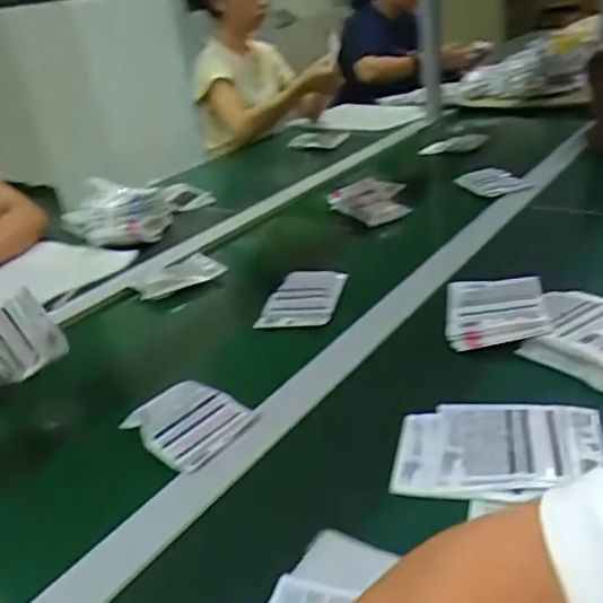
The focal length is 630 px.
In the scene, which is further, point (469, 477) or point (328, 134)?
point (328, 134)

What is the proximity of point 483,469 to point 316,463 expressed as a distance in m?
0.16

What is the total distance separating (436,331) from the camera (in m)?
0.72

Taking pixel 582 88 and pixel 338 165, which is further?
pixel 582 88

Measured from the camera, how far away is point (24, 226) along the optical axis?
44.42 inches

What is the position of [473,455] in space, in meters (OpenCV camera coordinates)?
(0.149, 0.133, 0.540)

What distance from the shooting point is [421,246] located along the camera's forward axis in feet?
4.05

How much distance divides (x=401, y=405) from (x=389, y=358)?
61 mm

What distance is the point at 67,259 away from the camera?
1.15 m

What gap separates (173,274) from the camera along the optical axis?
0.96 m

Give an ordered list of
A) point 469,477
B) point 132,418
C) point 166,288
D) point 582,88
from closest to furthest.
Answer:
point 469,477 → point 132,418 → point 166,288 → point 582,88

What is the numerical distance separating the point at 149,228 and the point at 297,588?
78.5 centimetres

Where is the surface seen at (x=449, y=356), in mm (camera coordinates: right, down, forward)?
(162, 60, 681)

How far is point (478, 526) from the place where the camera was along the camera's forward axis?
0.842 feet

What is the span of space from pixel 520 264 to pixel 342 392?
0.57 metres

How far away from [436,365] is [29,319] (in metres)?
0.49

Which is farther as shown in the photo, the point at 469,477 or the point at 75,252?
the point at 75,252

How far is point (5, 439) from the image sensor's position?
0.81m

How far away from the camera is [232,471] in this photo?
58.8 centimetres

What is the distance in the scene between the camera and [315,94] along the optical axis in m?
1.57

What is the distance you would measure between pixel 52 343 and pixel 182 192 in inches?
26.11

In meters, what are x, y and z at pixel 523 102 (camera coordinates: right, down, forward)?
(0.649, -0.583, 1.827)

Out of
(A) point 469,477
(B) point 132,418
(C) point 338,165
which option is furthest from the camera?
(C) point 338,165
